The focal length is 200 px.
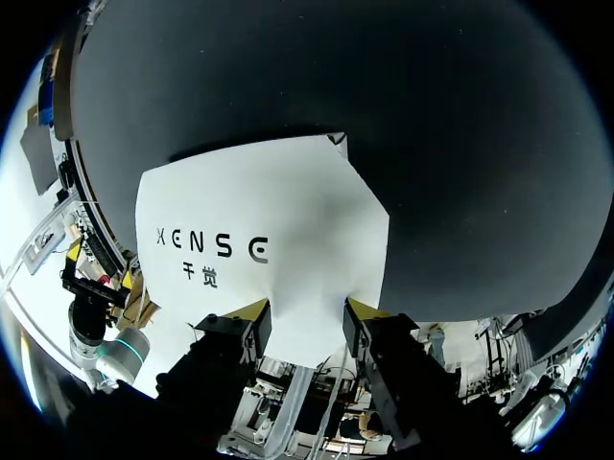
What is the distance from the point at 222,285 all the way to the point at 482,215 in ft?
0.688

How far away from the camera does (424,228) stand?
14.6 centimetres

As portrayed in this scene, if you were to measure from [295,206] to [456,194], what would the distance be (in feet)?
0.391

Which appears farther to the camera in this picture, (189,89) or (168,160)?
(168,160)

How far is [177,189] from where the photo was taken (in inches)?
5.32

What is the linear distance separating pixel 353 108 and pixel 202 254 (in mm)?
145

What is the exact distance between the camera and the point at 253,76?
0.114 metres

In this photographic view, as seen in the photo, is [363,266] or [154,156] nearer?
[363,266]

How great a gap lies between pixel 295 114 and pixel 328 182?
0.218 feet

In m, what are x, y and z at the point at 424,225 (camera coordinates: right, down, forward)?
(0.093, -0.004, 0.144)

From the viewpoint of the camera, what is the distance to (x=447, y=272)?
16.2cm

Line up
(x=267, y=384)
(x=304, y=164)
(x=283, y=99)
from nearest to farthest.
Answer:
1. (x=304, y=164)
2. (x=283, y=99)
3. (x=267, y=384)

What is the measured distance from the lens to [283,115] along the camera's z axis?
0.128 metres

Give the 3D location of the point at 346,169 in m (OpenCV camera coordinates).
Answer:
(0.019, -0.031, 0.098)

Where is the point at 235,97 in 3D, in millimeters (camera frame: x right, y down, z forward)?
(-58, -105, 127)

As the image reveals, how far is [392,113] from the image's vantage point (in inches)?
4.19

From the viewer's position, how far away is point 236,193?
114 millimetres

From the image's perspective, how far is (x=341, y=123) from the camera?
0.121 meters

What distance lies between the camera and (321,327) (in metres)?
0.114

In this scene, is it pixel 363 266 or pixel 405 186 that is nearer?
pixel 363 266

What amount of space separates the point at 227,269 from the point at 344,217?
83 mm

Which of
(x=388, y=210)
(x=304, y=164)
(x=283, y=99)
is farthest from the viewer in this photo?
(x=388, y=210)

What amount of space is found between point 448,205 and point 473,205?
0.078ft
